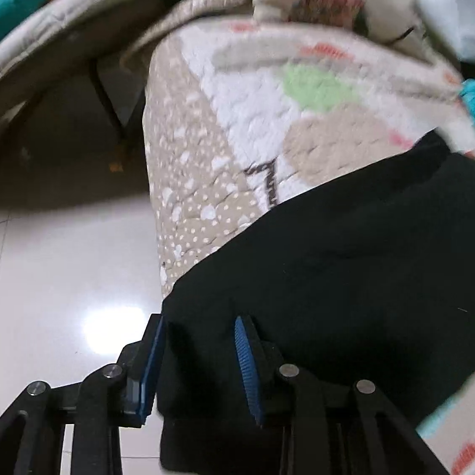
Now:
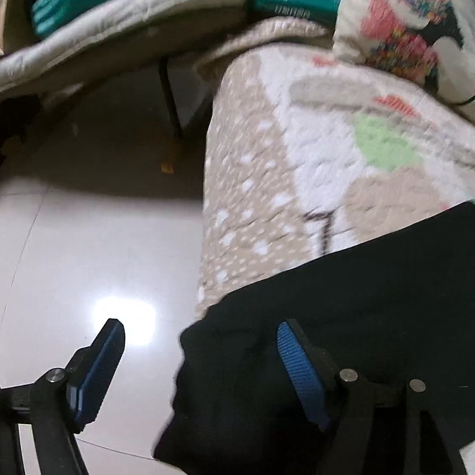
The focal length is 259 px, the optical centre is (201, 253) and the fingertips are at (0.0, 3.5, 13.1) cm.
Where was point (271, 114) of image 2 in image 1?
[198, 86]
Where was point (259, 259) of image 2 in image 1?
[208, 225]
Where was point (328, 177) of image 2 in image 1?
[263, 129]
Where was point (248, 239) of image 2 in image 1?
[194, 208]
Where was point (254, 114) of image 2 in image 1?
[181, 90]
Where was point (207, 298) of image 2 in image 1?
[170, 277]
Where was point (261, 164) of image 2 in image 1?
[194, 134]
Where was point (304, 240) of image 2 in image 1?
[249, 195]
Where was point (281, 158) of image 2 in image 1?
[212, 123]
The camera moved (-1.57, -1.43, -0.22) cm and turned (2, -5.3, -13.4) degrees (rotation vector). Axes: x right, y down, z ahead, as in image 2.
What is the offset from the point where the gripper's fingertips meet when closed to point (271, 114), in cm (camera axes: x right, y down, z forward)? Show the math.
Match in image 1: (198, 86)
Lens distortion: too large to triangulate
Depth: about 22.4 cm
Right of the camera: about 7.0 cm
Down from the camera: about -13.7 cm
Offset = (right, down, depth) - fingertips = (7.0, -13.7, 22.4) - (0.0, 3.5, 13.1) = (7.0, -17.2, 9.3) cm
Would the fingertips close on that exact spot? no
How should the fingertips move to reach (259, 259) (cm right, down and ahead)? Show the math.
Match in image 1: (208, 225)
Lens distortion: small
Without the rotation = (208, 225) rotated by (-2, 5.3, 13.4) degrees = (237, 239)
Shift in x = 237 - 259 = -22 px
Pixels from centre = 237 - 201 = 36 px
Depth = (focal length * move right - pixels from centre * move ahead) / shift = (259 * (-1.57) - 36 * (-0.22)) / (-22) = (-406.63 - (-7.92)) / (-22) = -398.71 / (-22) = 18.1 cm
Right of the camera = (x - centre x) * depth / focal length = (259 - 201) * 18.1 / 259 = 4.1 cm
Down from the camera = (y - centre y) * depth / focal length = (259 - 253) * 18.1 / 259 = 0.4 cm
Offset = (right, down, depth) - fingertips = (4.1, 0.4, 18.1) - (0.0, 3.5, 13.1) = (4.1, -3.1, 5.0) cm
Would the fingertips close on that exact spot? no
